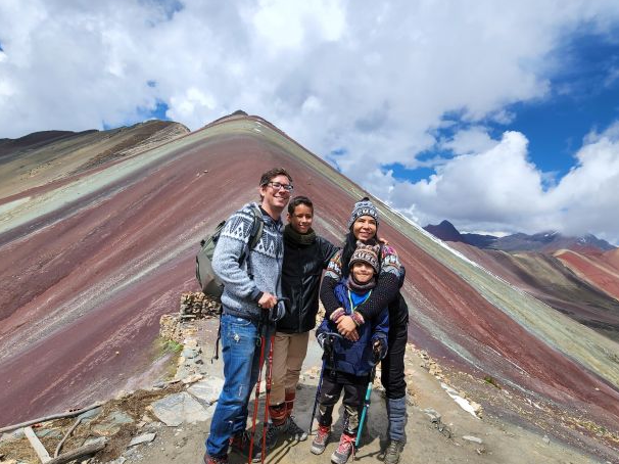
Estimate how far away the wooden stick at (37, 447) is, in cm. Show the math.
Endpoints: (25, 427), (47, 461)
Physical size ~ 41.1 cm
Apparent size = sqrt((47 - 25)**2 + (461 - 427)**2) = 40 px
Focal length ~ 390 px
Depth = focal length * physical size / apparent size = 390 * 41.1 / 40 = 400.7 cm
